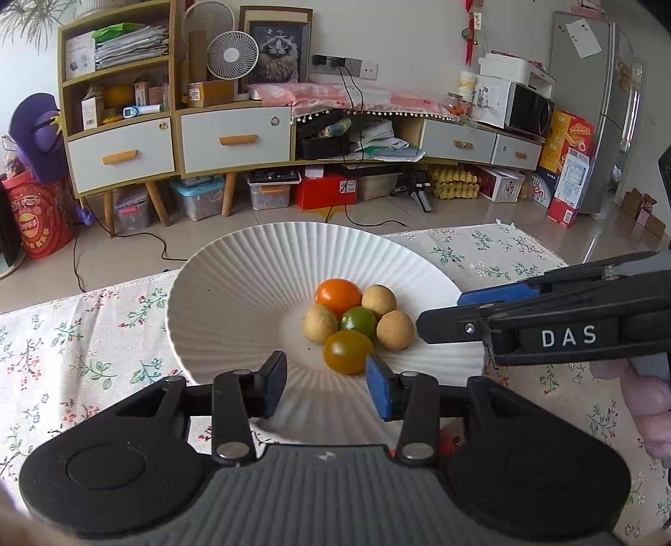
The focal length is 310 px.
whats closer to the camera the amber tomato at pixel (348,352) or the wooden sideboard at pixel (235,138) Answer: amber tomato
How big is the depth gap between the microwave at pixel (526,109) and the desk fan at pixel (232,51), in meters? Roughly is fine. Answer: 0.36
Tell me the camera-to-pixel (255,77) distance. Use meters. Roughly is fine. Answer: 0.96
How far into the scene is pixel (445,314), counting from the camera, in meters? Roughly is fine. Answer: 0.14
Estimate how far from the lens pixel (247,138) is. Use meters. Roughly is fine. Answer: 0.89
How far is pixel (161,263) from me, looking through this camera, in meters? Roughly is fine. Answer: 0.83
